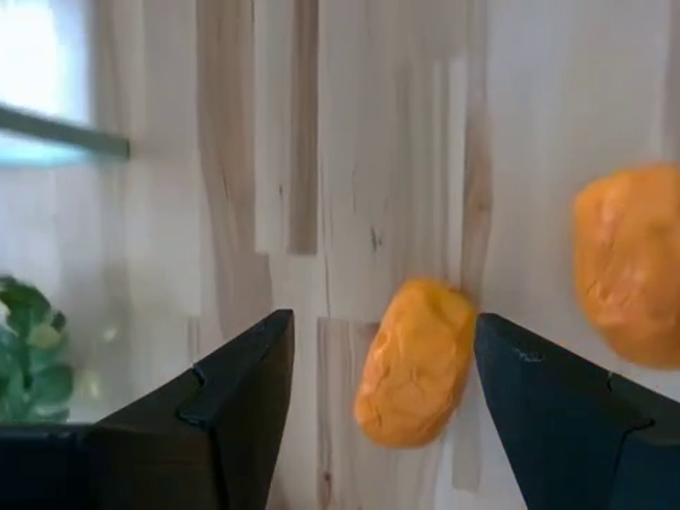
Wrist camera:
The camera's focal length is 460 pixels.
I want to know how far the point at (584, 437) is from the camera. approx. 2.5 inches
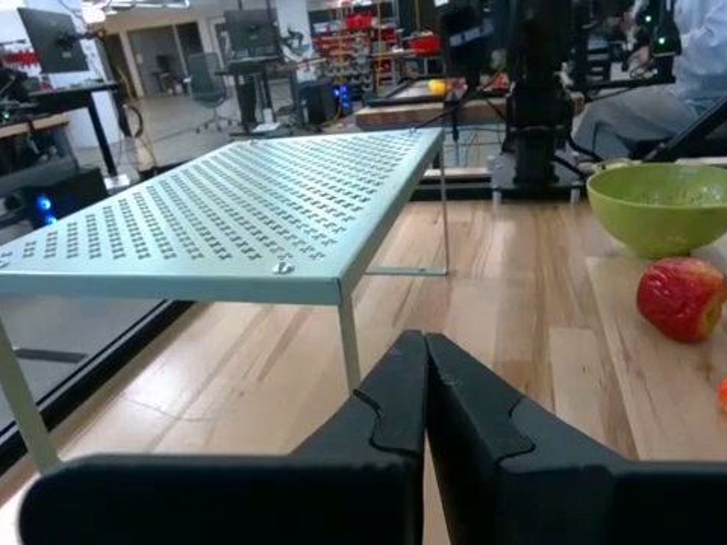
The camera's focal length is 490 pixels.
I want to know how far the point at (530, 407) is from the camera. approx. 2.8 inches
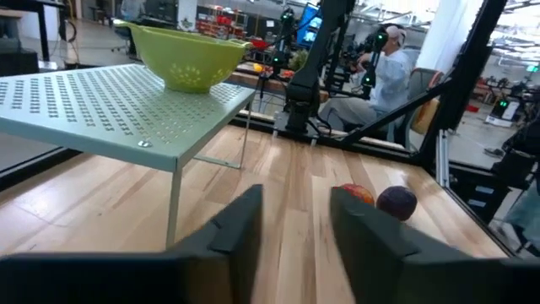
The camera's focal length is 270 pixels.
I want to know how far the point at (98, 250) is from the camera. approx. 11.4 inches
